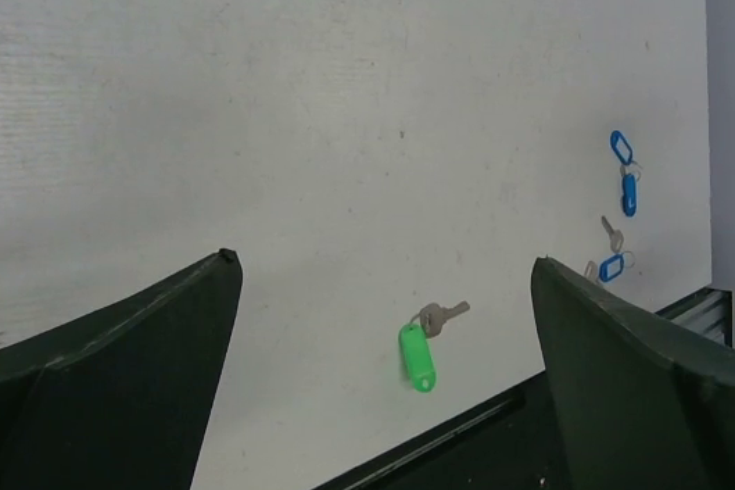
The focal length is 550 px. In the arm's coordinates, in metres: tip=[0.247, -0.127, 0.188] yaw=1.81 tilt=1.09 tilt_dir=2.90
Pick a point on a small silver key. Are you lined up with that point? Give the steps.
Small silver key: at (436, 315)
Where the gripper would land if lowered vertically: (166, 238)
Gap right in the picture ≈ 0.197 m
Gap up in the picture ≈ -0.062 m
Picture right, in the arm's axes = (cos(yaw), sin(yaw)) = (cos(1.81), sin(1.81)) = (-0.237, 0.972)
Picture up, in the arm's axes = (-sin(yaw), cos(yaw)) = (-0.972, -0.237)
Move = gap right × picture right + gap up × picture up = 0.197 × (-0.237, 0.972) + (-0.062) × (-0.972, -0.237) = (0.014, 0.206) m
Target = tip + move = (0.247, -0.127) + (0.014, 0.206) = (0.261, 0.079) m
Distance to move = √(0.014² + 0.206²) = 0.206 m
Lined up (within 0.02 m)? 0.206 ≥ 0.02, so no
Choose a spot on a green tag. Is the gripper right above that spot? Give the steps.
Green tag: at (413, 343)
Where the gripper would land if lowered vertically: (166, 238)
Gap right in the picture ≈ 0.169 m
Gap up in the picture ≈ -0.077 m
Picture right, in the arm's axes = (cos(yaw), sin(yaw)) = (cos(1.81), sin(1.81)) = (-0.237, 0.972)
Picture up, in the arm's axes = (-sin(yaw), cos(yaw)) = (-0.972, -0.237)
Move = gap right × picture right + gap up × picture up = 0.169 × (-0.237, 0.972) + (-0.077) × (-0.972, -0.237) = (0.035, 0.183) m
Target = tip + move = (0.247, -0.127) + (0.035, 0.183) = (0.282, 0.056) m
Distance to move = √(0.035² + 0.183²) = 0.186 m
Lined up (within 0.02 m)? 0.186 ≥ 0.02, so no
